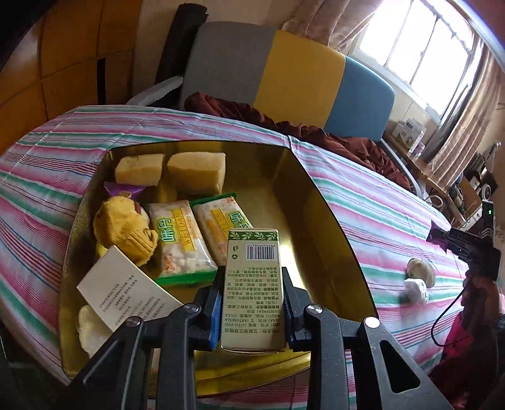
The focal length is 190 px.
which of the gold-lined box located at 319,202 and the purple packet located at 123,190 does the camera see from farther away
The farther one is the gold-lined box.
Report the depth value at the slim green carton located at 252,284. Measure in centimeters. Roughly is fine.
Roughly 9 cm.
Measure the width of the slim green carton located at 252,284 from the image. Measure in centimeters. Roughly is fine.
Best guess: 3 cm.
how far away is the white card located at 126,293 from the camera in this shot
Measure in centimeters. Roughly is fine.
Close to 11 cm.
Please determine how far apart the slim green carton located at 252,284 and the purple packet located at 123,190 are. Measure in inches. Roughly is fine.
I get 7 in.
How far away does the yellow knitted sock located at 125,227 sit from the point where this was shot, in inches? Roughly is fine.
5 in from the camera.
